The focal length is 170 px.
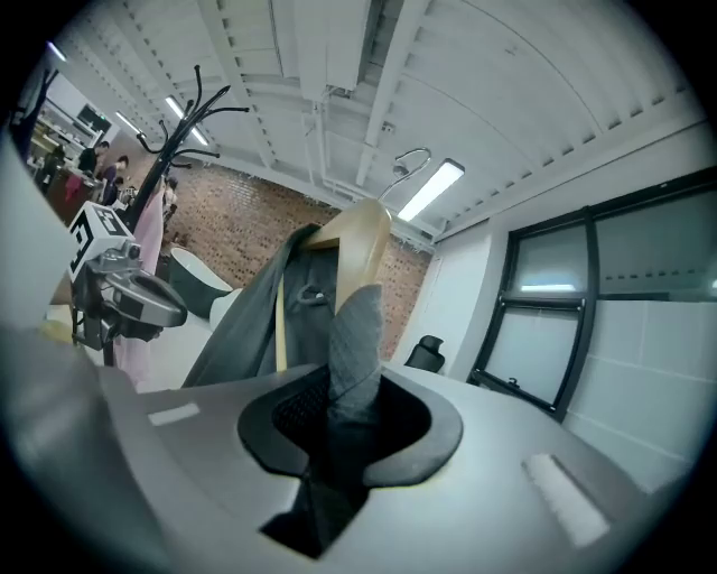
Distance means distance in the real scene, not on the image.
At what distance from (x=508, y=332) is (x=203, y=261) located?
4.47 meters

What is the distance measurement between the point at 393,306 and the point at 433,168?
82.18 inches

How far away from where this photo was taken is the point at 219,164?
2.43 metres

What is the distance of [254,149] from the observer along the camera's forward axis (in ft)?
7.77

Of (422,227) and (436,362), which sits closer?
(436,362)

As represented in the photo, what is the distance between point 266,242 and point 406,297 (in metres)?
2.54

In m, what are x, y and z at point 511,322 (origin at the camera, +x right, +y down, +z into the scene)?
(1.521, 0.403, 1.304)

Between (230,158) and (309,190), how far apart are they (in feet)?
6.48

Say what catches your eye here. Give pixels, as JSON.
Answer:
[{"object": "black coat rack", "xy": [191, 113]}, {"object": "hanger", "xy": [360, 252]}]

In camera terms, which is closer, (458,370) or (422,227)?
(458,370)

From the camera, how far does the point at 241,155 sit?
2.49 m

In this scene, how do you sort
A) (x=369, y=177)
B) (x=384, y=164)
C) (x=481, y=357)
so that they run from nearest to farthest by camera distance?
(x=481, y=357) < (x=384, y=164) < (x=369, y=177)

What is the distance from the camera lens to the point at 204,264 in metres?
2.38

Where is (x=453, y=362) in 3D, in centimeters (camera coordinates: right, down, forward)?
(93.7, 79.7, 143.6)

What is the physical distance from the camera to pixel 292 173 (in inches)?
104.00

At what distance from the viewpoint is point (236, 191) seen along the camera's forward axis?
250.7cm

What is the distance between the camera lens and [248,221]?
8.283 ft

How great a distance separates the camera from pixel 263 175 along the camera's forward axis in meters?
2.54
